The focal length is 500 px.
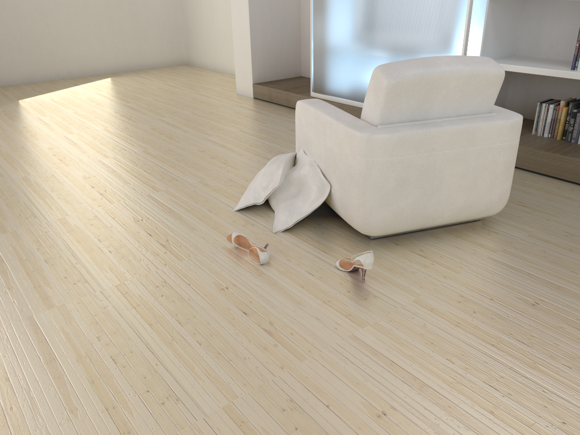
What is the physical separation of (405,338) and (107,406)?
40.8 inches

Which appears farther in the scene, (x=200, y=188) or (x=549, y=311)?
(x=200, y=188)

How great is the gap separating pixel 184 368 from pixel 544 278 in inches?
61.4

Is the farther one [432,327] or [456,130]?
[456,130]

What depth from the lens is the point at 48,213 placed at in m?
2.91

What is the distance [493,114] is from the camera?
2.46 m

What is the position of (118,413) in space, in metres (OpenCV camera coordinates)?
(-0.53, 0.60, 1.54)

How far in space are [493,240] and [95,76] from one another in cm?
655

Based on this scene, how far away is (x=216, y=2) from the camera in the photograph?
708cm

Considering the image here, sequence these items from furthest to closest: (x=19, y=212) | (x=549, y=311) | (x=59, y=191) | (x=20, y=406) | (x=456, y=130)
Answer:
(x=59, y=191) → (x=19, y=212) → (x=456, y=130) → (x=549, y=311) → (x=20, y=406)

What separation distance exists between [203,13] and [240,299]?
6.41 m

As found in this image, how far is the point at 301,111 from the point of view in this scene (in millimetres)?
2869

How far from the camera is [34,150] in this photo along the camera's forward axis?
405 cm

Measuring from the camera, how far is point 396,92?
222 centimetres

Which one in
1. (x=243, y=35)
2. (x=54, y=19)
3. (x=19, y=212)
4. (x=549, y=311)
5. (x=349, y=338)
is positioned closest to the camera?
(x=349, y=338)

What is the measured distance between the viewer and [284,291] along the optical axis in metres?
2.13

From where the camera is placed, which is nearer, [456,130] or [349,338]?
[349,338]

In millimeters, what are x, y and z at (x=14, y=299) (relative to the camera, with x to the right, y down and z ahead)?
(-1161, 347, 2116)

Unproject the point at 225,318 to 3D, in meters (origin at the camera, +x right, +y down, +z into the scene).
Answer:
(-0.25, 0.39, 1.97)

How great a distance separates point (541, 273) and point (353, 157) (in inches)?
38.4

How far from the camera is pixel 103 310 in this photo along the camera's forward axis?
2035 mm

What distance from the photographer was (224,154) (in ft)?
12.6

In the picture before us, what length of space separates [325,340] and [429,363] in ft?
1.21
